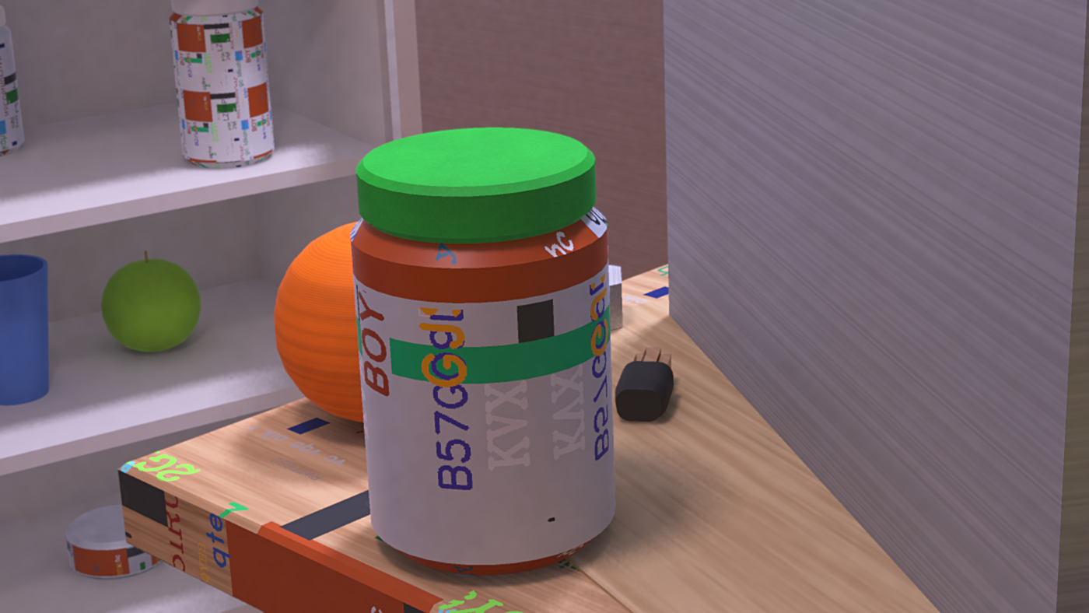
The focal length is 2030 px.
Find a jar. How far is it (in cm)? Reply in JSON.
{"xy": [484, 348], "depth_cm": 51.9}
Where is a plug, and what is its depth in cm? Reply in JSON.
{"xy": [645, 387], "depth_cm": 63.9}
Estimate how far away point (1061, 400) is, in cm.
43.7
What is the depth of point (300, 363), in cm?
62.7
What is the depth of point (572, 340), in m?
0.53
